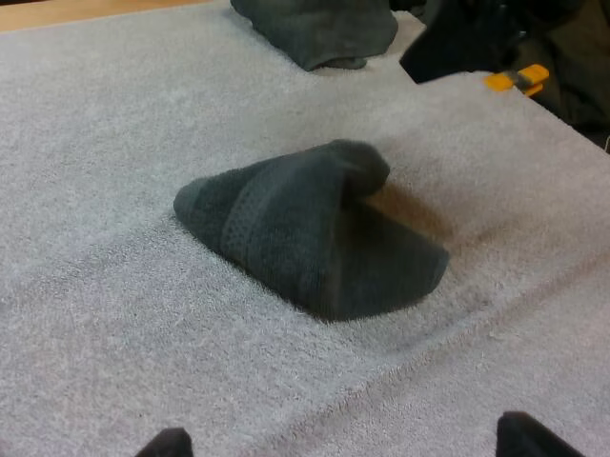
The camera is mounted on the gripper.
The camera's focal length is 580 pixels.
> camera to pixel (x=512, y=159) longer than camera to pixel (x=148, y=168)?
yep
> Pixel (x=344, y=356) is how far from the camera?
about 0.379m
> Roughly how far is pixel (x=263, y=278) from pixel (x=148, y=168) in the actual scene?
about 0.130m
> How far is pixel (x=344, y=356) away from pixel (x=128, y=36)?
about 0.364m
